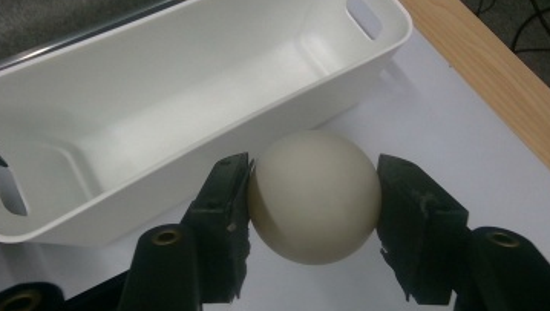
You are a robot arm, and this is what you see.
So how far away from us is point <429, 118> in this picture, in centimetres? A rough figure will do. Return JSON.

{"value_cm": 31}

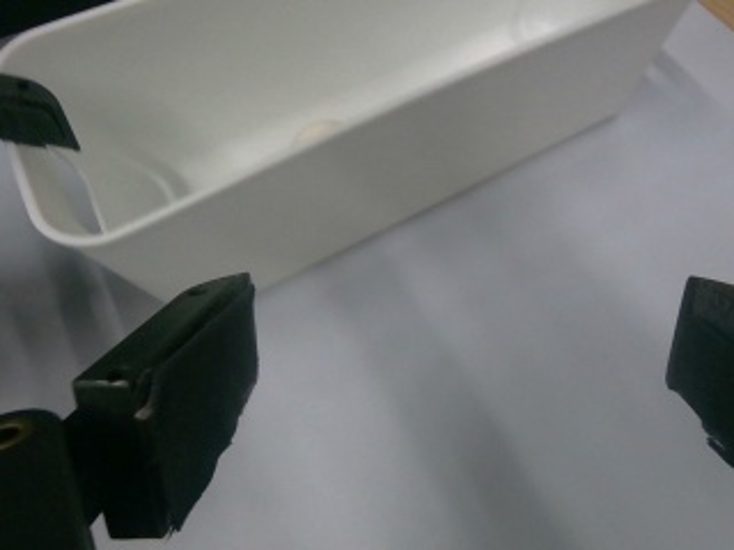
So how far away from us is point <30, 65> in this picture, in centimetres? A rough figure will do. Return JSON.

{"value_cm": 20}

